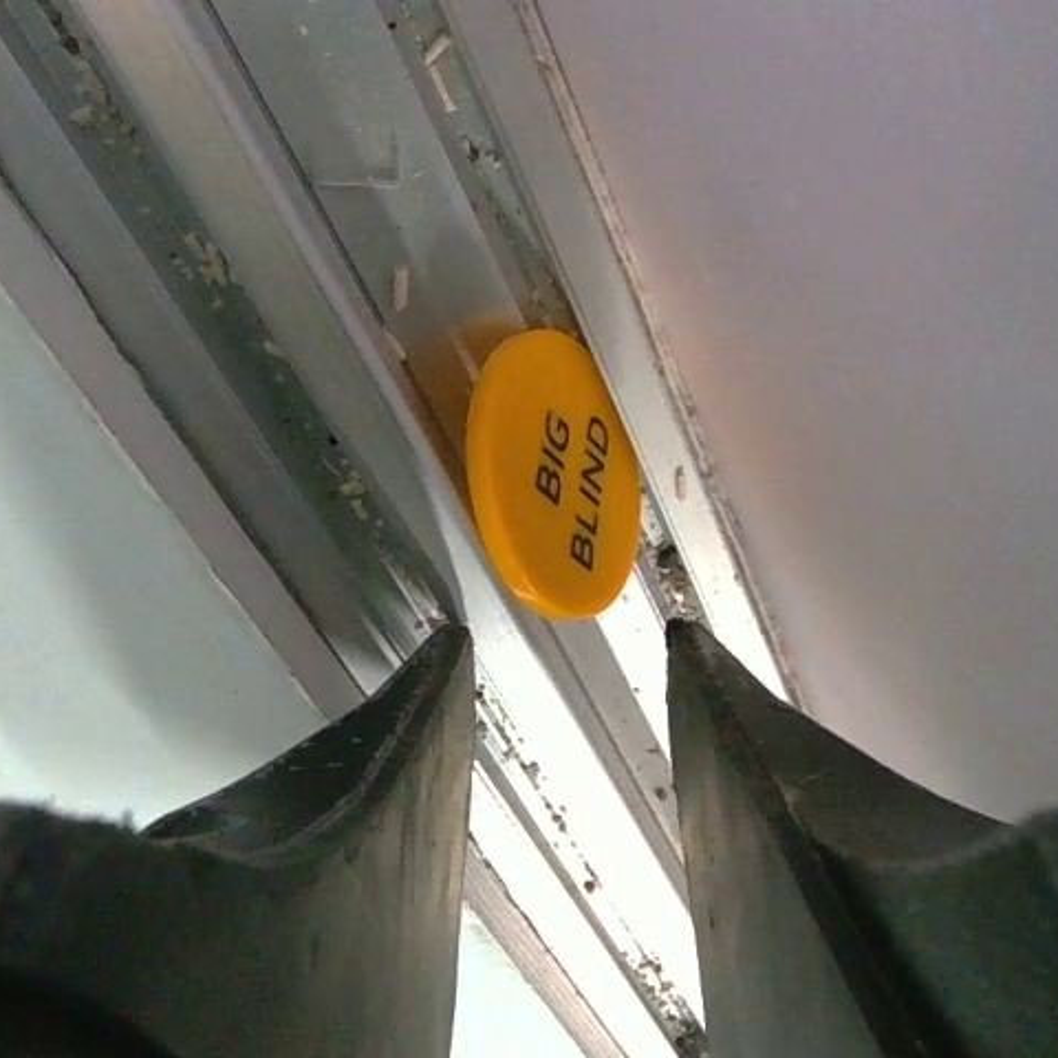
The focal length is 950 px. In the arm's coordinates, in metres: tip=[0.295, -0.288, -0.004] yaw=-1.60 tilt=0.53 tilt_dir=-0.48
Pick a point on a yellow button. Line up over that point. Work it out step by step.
Yellow button: pixel (549, 446)
Spot straight below the gripper: (567, 621)
Error right in the image ≈ -0.001 m
Error up in the image ≈ 0.026 m
Image right, in the arm's axes = (cos(yaw), sin(yaw)) = (cos(-1.60), sin(-1.60)) = (-0.029, -1.000)
Image up, in the arm's axes = (-sin(yaw), cos(yaw)) = (1.000, -0.029)
Move = error right * image right + error up * image up = -0.001 * (-0.029, -1.000) + 0.026 * (1.000, -0.029) = (0.026, 0.000) m
Target = tip + move = (0.295, -0.288) + (0.026, 0.000) = (0.321, -0.288) m
Distance to move = sqrt(0.026^2 + 0.000^2) = 0.026 m
Lined up to begin with (within 0.02 m)? 0.026 >= 0.02, so no
